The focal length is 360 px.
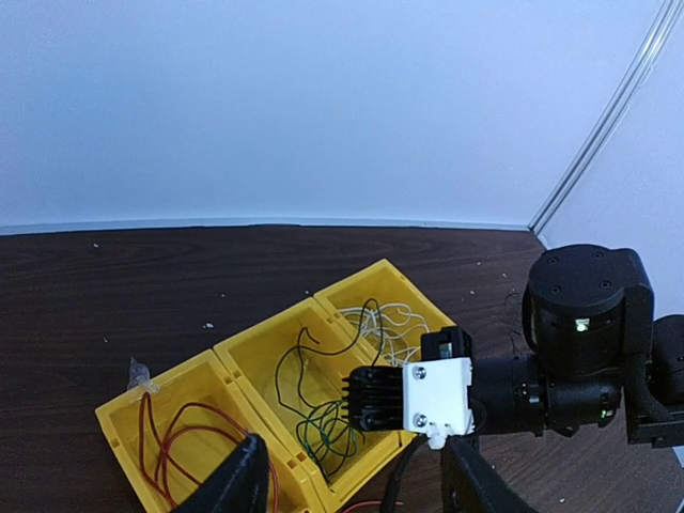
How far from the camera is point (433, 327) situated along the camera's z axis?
41.7cm

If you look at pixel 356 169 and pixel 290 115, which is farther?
pixel 356 169

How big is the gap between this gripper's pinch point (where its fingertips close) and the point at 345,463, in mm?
281

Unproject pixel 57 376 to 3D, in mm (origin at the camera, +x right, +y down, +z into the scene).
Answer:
(-316, 118, 287)

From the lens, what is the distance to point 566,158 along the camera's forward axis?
70.2 cm

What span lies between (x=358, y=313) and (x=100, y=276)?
1.113 feet

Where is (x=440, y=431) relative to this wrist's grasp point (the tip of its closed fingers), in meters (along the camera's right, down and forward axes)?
(0.046, 0.032, 0.077)

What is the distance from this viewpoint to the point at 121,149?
1.315 ft

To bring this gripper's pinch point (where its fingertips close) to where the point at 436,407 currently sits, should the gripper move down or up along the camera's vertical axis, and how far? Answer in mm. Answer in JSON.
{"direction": "down", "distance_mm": 20}

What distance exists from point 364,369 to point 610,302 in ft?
0.419

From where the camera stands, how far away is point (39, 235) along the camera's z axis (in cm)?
39.1

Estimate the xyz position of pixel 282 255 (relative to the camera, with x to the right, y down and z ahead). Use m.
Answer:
(-0.098, -0.016, 0.512)

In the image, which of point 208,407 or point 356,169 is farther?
point 356,169

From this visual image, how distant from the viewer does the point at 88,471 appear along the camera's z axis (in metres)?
0.240

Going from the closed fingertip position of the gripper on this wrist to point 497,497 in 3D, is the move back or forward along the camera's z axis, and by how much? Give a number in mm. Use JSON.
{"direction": "back", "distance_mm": 34}

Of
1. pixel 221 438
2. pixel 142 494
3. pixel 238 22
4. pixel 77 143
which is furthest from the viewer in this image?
pixel 77 143

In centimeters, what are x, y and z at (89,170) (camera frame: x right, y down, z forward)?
(-36.6, -13.6, 40.1)

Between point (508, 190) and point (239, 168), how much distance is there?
1.816ft

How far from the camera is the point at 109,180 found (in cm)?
42.5

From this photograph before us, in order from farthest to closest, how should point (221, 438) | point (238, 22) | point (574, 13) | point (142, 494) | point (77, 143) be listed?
1. point (574, 13)
2. point (77, 143)
3. point (238, 22)
4. point (221, 438)
5. point (142, 494)

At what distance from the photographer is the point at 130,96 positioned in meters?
0.357

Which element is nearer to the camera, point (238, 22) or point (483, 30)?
point (238, 22)

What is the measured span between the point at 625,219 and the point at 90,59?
975 mm

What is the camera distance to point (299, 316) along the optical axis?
36.1 cm

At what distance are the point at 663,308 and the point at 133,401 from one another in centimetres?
87.1

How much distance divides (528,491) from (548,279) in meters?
0.346

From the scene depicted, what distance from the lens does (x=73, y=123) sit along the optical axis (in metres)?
0.345
